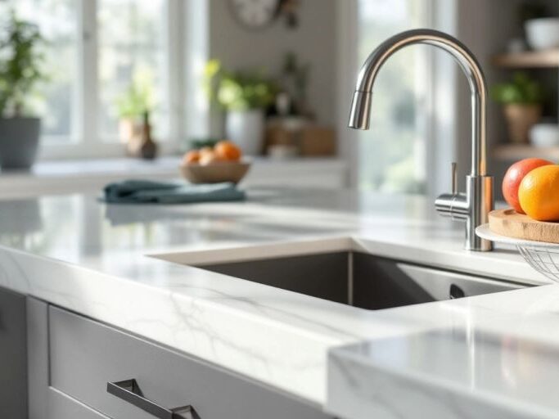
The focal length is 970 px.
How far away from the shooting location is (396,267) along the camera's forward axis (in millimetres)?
1531

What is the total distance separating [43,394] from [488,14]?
4527 mm

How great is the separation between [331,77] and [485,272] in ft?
13.3

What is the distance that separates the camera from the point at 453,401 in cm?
73

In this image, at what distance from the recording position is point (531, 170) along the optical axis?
3.94 feet

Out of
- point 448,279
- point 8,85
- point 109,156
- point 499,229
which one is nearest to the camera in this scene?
point 499,229

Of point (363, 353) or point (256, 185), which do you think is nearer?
point (363, 353)

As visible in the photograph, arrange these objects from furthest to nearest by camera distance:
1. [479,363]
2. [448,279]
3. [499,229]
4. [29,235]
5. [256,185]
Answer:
[256,185], [29,235], [448,279], [499,229], [479,363]

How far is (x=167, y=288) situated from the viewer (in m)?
1.14

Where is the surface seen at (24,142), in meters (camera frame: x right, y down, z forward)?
(-1.06, -0.28, 4.02)

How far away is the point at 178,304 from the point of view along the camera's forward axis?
110 centimetres

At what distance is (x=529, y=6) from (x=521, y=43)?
34cm

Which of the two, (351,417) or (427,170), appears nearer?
(351,417)

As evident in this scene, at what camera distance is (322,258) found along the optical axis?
160 cm

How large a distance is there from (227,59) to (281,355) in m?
4.18

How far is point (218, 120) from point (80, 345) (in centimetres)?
380

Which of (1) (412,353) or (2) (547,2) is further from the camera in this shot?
(2) (547,2)

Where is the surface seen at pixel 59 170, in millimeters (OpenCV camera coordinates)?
(-921, -163, 4029)

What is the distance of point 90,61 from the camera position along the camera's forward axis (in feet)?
15.3

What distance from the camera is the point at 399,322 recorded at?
0.96 meters

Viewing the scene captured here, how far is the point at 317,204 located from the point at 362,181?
3.27 metres

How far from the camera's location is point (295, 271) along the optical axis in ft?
5.16

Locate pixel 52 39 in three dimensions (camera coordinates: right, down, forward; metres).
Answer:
(-1.08, -0.81, 4.59)
